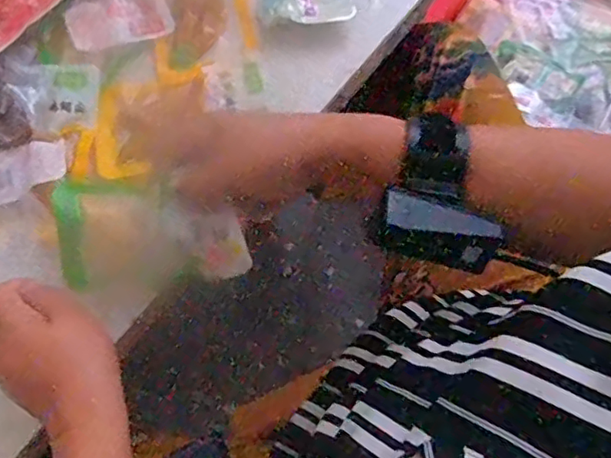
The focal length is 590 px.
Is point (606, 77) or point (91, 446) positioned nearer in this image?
point (91, 446)

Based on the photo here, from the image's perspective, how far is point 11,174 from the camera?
1.347 feet

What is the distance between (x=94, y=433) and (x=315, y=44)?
32.4 cm

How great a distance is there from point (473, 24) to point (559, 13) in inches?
5.08

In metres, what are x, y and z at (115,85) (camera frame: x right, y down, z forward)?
(-0.150, -0.113, 0.450)

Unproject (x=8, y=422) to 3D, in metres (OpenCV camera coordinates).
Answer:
(-0.197, 0.127, 0.385)

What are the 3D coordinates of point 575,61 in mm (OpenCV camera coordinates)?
(389, -244, 870)

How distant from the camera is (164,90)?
1.500 feet

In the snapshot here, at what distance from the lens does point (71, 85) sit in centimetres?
44.2

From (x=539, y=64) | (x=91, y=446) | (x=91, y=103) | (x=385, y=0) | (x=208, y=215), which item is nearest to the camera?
(x=91, y=446)

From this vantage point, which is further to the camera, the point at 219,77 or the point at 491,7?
the point at 491,7

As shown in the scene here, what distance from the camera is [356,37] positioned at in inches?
18.77

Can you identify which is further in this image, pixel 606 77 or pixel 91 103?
pixel 606 77

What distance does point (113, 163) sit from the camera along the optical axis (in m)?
0.427

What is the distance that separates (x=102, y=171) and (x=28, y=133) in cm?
6.2

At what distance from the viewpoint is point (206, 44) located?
1.536 ft

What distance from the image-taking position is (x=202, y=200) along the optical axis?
368 mm

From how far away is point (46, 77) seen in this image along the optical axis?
43.7cm

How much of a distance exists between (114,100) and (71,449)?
25.5 centimetres

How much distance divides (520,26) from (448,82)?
43.3 cm

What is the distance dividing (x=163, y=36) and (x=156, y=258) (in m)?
0.204

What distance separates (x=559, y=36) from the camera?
0.875 metres

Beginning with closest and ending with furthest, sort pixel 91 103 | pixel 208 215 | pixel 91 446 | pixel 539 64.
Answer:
pixel 91 446, pixel 208 215, pixel 91 103, pixel 539 64
